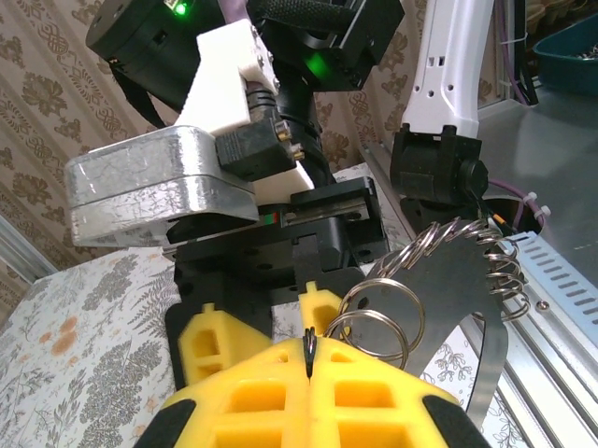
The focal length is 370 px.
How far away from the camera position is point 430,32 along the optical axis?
341mm

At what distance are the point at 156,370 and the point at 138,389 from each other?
0.091 feet

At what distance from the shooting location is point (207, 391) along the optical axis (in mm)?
67

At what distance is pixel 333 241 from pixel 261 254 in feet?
0.102

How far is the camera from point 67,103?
23.83 inches

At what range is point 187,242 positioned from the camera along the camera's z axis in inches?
5.94

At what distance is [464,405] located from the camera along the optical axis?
11.82 inches

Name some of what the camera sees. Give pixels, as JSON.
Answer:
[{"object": "curved flat grey metal strip", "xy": [461, 315]}]

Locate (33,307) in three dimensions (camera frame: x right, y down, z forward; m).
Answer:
(-0.490, 0.151, 0.656)

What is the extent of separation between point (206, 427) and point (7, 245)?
0.883 metres

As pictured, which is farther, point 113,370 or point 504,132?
point 504,132

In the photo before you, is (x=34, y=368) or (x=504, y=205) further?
(x=34, y=368)

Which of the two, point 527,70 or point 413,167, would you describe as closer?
point 413,167

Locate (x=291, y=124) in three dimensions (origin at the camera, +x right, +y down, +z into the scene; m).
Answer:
(-0.005, -0.052, 0.188)

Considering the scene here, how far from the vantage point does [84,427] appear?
41.4cm

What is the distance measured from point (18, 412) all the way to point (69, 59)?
0.514 meters

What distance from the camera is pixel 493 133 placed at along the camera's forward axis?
0.596 metres

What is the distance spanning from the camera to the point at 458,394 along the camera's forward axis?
0.309m
